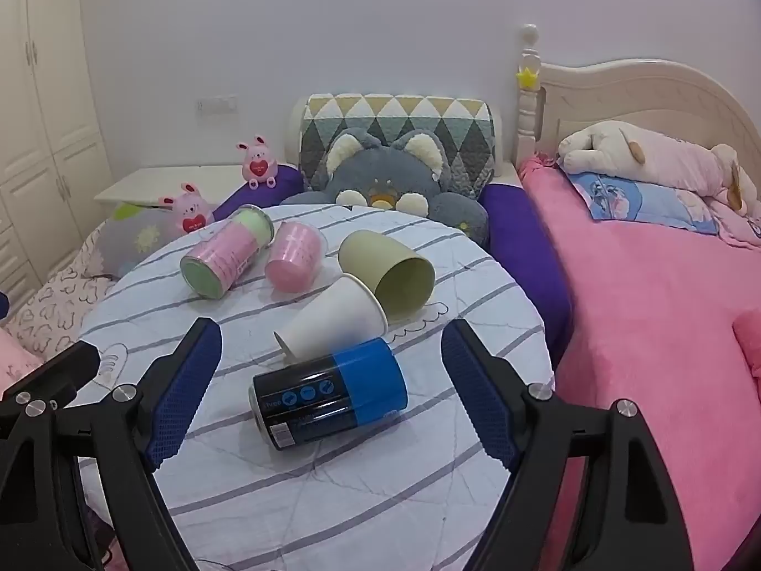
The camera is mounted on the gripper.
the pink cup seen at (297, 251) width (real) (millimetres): 61
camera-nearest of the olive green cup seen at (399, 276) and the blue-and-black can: blue-and-black can
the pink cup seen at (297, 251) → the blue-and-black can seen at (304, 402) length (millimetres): 199
